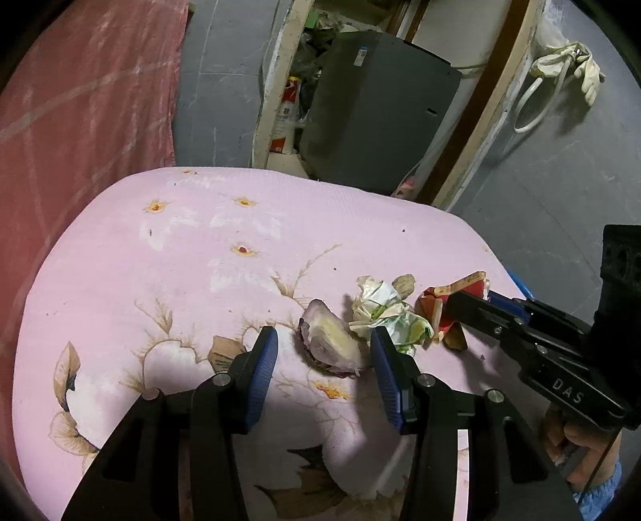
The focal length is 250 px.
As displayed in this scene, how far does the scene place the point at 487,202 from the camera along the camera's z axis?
30.80 inches

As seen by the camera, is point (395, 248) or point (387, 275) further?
point (395, 248)

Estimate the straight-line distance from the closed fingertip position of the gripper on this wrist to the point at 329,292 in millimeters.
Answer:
30

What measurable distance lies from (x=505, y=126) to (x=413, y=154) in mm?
532

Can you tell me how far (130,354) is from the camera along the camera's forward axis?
8.0 cm

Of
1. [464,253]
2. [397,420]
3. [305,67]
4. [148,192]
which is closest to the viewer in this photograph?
[397,420]

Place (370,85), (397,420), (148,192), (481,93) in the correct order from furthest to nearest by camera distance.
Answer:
(370,85) > (481,93) > (148,192) > (397,420)

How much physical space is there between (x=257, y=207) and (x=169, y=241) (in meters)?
0.073

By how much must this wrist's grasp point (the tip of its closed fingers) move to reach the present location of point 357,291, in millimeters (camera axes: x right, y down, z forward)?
(23, -21, 27)

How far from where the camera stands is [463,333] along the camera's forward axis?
14.8 centimetres

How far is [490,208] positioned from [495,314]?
904mm

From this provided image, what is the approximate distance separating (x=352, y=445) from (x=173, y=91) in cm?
56.0

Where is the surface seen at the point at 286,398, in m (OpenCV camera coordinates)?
(-0.015, 0.055, 0.094)

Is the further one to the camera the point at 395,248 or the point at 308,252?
the point at 395,248

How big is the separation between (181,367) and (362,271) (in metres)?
0.130

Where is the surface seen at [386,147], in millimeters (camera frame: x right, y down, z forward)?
(300, -571, 1014)

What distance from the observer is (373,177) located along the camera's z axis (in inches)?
45.01

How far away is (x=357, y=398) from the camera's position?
10.3 cm

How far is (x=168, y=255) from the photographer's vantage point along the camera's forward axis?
12.3 centimetres

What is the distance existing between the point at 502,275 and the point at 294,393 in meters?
0.263

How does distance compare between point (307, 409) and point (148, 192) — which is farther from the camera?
point (148, 192)

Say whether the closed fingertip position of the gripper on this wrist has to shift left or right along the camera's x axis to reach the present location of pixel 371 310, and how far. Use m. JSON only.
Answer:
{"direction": "right", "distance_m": 0.027}

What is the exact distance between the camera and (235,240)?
15.0cm

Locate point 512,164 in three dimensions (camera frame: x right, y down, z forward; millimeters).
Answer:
(711, -393, 648)

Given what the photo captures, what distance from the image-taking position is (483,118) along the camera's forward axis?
0.607 m

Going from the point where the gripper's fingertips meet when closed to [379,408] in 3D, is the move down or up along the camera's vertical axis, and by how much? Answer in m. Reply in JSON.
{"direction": "down", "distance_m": 0.030}

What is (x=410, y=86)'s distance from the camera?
0.782 m
